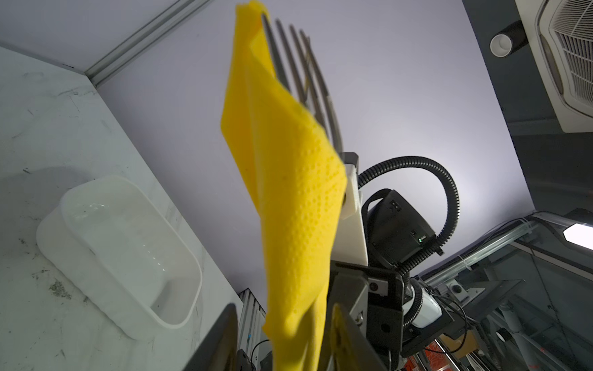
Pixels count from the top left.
Query: Camera distance of the spot at (x=171, y=113) (centimetres)? Digits only.
Result: 63.8
Query: Figure out the depth difference between the spot at (x=62, y=320) and the closer spot at (x=231, y=331)
I need it in centimetres. Digits only.
Result: 18.3
Query: What's the range from the camera to the spot at (x=508, y=34) (centimetres)? Digits only.
Result: 161.6
Query: Straight-line distance, the spot at (x=62, y=320) to the spot at (x=163, y=81) (centimetres)? Digits only.
Result: 56.2
Query: Pick the farther one: the spot at (x=163, y=81) or the spot at (x=60, y=13).
Result: spot at (x=163, y=81)
Query: Tell me the distance from the viewpoint to the spot at (x=151, y=162). I need it in centimetres. Digits only.
Result: 65.7
Query: In three-dimensional space, how far apart are the spot at (x=60, y=13) and the spot at (x=508, y=34) (centimetres)? Digits only.
Result: 232.8
